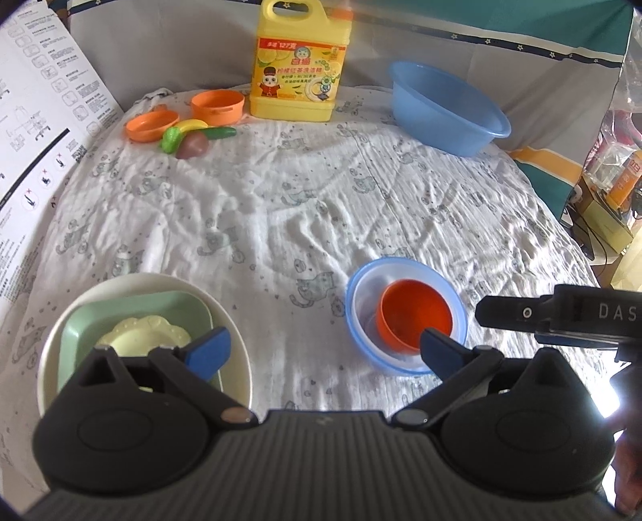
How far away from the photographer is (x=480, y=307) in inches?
6.24

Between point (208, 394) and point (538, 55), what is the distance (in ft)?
2.799

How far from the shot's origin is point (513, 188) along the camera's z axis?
0.492m

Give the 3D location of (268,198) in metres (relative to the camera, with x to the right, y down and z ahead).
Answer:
(-0.064, -0.068, 0.337)

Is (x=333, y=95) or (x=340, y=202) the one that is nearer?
(x=340, y=202)

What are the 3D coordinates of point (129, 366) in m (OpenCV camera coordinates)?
(-0.065, 0.037, 0.080)

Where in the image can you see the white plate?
(237,345)

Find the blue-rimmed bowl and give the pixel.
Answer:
[357, 305]

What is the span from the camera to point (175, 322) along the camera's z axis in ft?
0.700

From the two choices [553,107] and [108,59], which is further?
[553,107]

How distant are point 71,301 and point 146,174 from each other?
0.196m

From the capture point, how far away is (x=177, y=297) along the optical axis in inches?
8.66

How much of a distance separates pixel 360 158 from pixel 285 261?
23.2 cm

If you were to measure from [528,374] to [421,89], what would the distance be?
684mm

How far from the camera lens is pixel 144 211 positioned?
294 mm

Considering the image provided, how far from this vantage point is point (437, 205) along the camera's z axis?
39.7 cm

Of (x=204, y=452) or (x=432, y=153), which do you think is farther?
(x=432, y=153)

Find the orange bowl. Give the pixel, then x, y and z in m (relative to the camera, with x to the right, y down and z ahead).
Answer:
[413,313], at (0.076, 0.047, 0.241)

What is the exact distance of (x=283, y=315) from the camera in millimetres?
245

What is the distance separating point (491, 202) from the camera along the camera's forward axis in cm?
43.2
